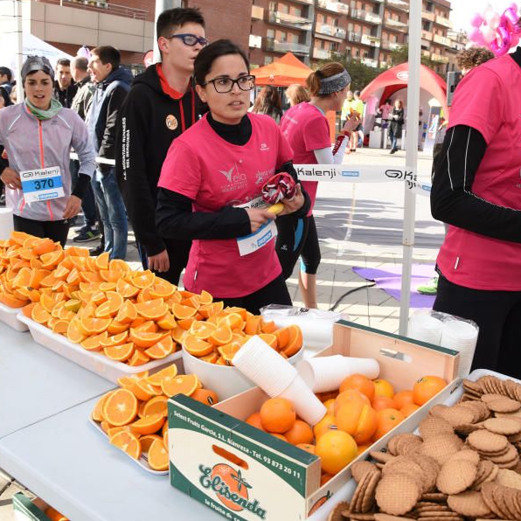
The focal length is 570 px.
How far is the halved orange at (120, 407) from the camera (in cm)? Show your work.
Endpoints: (120, 388), (120, 426)
Physical size ≈ 8.6 cm
Size in pixels = 426 - 388 = 38 px
Distance from the camera = focal length * physical size / size in pixels = 570 * 8.6 / 38 = 129.0 cm
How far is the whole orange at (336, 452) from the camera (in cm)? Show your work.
Endpoints: (321, 468), (356, 442)
Physical size ≈ 8.4 cm
Size in pixels = sqrt((356 - 321)^2 + (468 - 442)^2) = 44 px
Distance from the camera = focal length * physical size / size in pixels = 570 * 8.4 / 44 = 108.8 cm
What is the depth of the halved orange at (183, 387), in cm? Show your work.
Endpoints: (160, 387), (200, 383)
Physical size ≈ 9.2 cm
Size in pixels = sqrt((200 - 160)^2 + (387 - 383)^2) = 40 px
Distance from the camera = focal length * physical size / size in pixels = 570 * 9.2 / 40 = 131.1 cm
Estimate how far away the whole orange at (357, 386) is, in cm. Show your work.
Endpoints: (341, 383), (375, 392)
Physical size ≈ 8.4 cm
Size in pixels = sqrt((375 - 341)^2 + (392 - 383)^2) = 35 px
Distance from the camera = focal length * physical size / size in pixels = 570 * 8.4 / 35 = 136.8 cm
